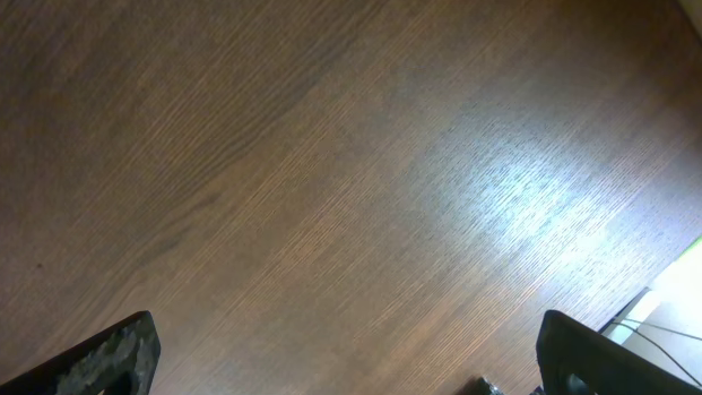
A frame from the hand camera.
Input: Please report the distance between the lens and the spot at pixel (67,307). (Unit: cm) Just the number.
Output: 30.7
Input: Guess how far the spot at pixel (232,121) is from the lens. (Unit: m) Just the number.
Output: 0.286
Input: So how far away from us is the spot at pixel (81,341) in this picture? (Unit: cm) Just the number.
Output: 31.6
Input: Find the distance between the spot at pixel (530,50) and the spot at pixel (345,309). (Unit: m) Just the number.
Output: 0.275
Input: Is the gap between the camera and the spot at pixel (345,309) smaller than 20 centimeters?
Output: no
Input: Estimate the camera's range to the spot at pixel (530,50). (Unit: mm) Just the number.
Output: 300
